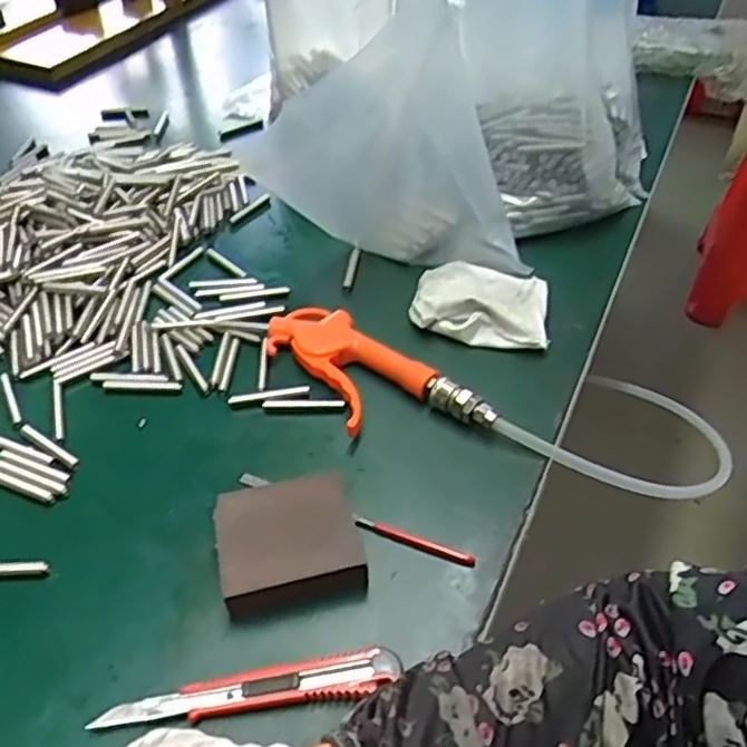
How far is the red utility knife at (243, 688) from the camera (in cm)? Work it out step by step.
Opposite edges: (84, 728), (403, 665)
Physical size across the view ≈ 16.6 cm
Size in pixels = √((403 − 84)² + (728 − 665)²) = 325 px
Focal length ≈ 730 px
Distance = focal length × physical size / size in pixels = 730 × 16.6 / 325 = 37.3 cm
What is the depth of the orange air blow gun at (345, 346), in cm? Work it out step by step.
Opposite edges: (301, 308), (490, 428)
Physical size across the view ≈ 16.0 cm
Size in pixels = √((490 − 301)² + (428 − 308)²) = 224 px
Distance = focal length × physical size / size in pixels = 730 × 16.0 / 224 = 52.1 cm
